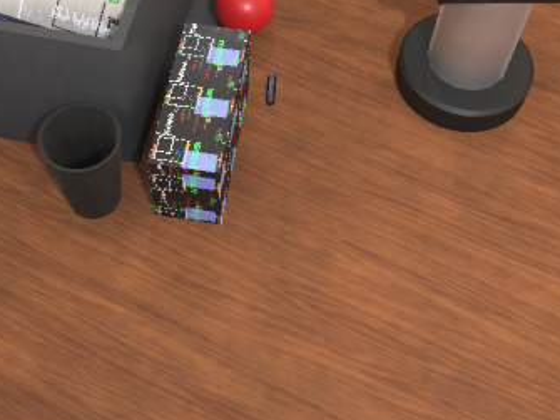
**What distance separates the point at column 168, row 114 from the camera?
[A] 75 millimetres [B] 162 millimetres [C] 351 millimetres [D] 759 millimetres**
[D]

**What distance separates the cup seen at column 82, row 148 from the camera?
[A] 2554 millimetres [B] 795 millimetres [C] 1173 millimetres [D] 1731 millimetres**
[B]

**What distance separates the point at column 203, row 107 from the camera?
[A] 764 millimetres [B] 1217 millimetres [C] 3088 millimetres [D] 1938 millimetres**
[A]

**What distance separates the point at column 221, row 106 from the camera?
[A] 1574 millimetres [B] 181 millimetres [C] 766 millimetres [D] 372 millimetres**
[C]

